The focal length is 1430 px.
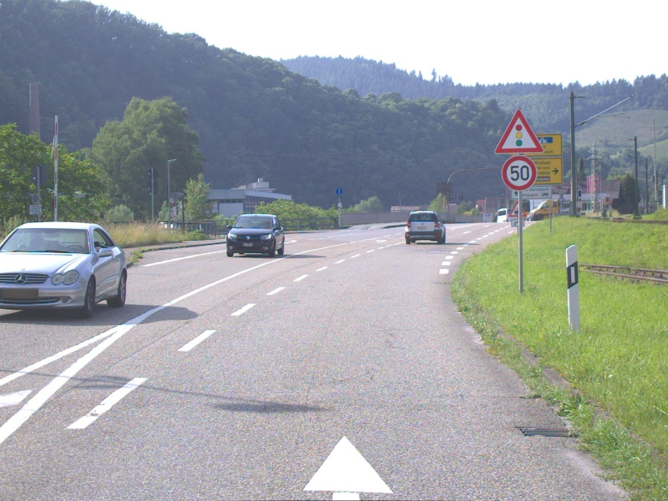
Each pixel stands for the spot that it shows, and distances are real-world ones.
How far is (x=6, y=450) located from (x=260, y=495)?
2.02 metres

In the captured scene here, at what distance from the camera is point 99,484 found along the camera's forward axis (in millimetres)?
7729

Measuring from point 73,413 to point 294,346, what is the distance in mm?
5647

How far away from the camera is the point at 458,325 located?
62.7 ft

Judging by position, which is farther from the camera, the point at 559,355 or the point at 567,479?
the point at 559,355

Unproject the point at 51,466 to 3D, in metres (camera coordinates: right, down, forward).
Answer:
(-1.60, 1.22, 8.14)

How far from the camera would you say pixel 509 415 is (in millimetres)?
10560

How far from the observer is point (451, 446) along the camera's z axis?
30.2 ft

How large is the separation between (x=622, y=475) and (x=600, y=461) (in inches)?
21.7

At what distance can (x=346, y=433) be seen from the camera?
9699 millimetres

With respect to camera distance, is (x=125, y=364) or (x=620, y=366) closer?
(x=620, y=366)

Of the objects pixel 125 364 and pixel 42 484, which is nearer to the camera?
pixel 42 484

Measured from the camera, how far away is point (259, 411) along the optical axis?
417 inches

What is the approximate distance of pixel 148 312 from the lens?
20322mm

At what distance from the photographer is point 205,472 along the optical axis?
811 centimetres

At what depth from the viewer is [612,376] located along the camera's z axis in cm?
1173

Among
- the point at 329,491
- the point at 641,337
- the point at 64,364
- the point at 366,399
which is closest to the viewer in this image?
the point at 329,491

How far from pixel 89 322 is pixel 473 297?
830 centimetres

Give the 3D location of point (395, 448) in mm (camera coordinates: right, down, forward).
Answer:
(390, 1255, 9150)

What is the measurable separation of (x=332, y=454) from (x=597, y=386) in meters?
3.32

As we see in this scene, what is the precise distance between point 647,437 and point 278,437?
2.36 meters

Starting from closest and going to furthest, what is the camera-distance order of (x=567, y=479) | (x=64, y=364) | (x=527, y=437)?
1. (x=567, y=479)
2. (x=527, y=437)
3. (x=64, y=364)

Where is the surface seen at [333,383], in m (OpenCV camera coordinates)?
(0.00, 1.13, 12.19)
